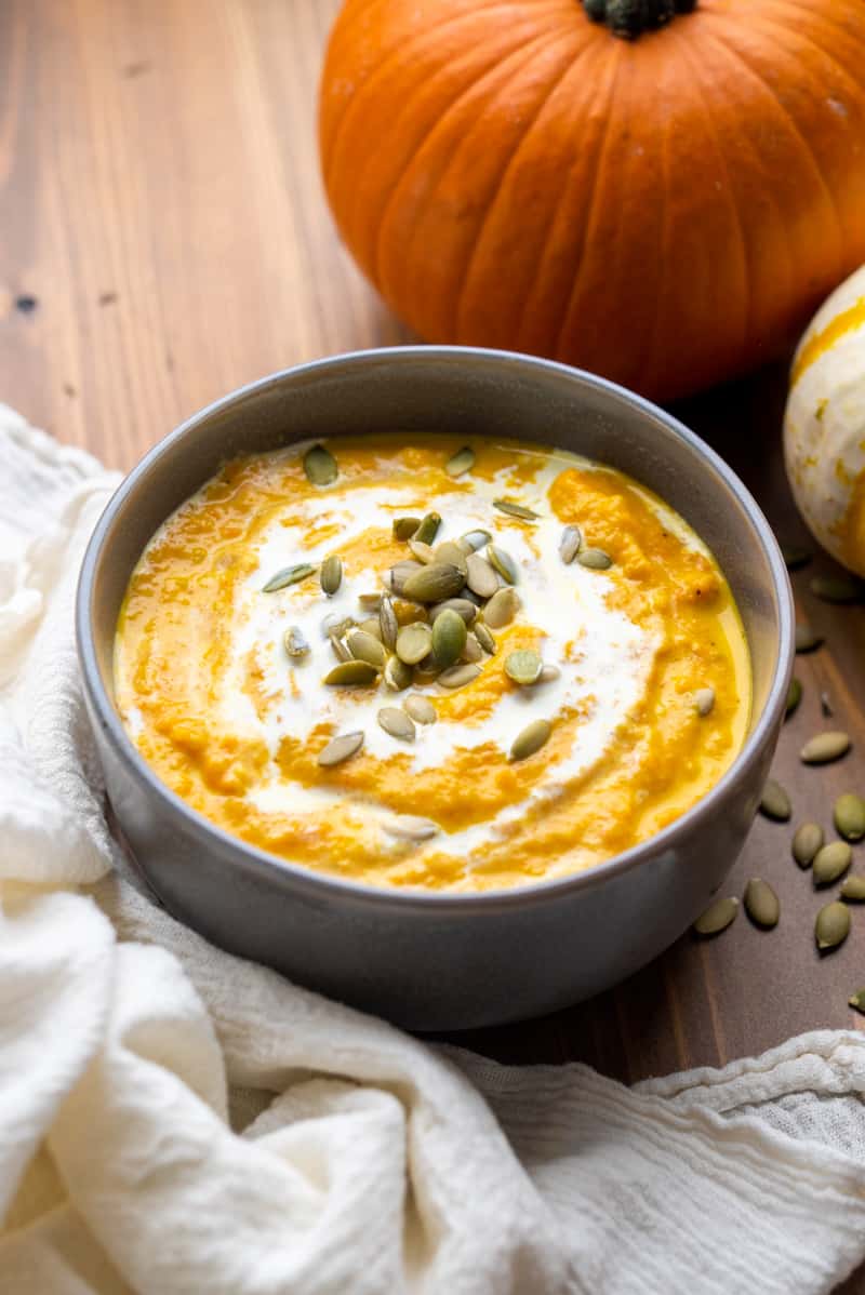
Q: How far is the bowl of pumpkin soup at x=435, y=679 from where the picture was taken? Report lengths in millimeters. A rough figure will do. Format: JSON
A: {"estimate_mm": 533}
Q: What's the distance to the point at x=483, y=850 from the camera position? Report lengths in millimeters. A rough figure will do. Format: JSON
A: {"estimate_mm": 501}
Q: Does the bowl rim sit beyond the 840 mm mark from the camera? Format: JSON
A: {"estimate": false}
